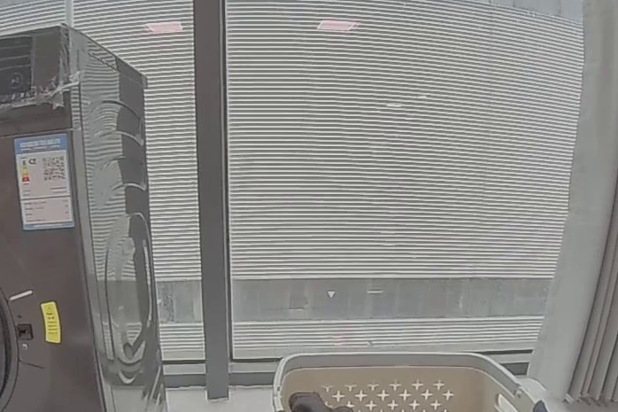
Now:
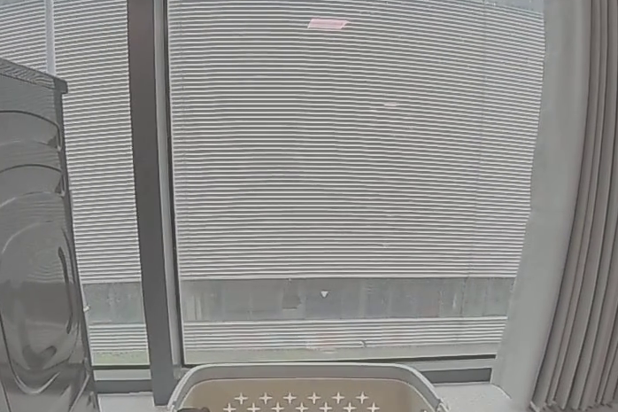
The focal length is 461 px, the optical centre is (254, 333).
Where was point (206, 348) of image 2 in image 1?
[255, 343]
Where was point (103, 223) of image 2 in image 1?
[157, 219]
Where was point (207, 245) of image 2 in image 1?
[259, 242]
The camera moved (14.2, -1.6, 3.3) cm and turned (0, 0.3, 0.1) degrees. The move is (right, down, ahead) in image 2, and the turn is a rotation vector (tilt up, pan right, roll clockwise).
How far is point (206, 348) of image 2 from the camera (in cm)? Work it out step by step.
Same point in image 1: (255, 343)
Lens distortion: small
Corrected for the turn = (255, 343) rotated by (0, -0.3, -0.1) degrees = (253, 343)
Disparity in x = 253 - 206 = 47 px
Pixels from centre = 253 - 254 = -1 px
Depth = (focal length * move right - pixels from centre * move ahead) / disparity = (461 * 14.2 - (-1) * 3.3) / 47 = (6546.2 - (-3.3)) / 47 = 6549.5 / 47 = 139.4 cm
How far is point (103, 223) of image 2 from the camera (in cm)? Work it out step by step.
Same point in image 1: (157, 219)
Lens distortion: too large to triangulate
Depth: about 123.3 cm
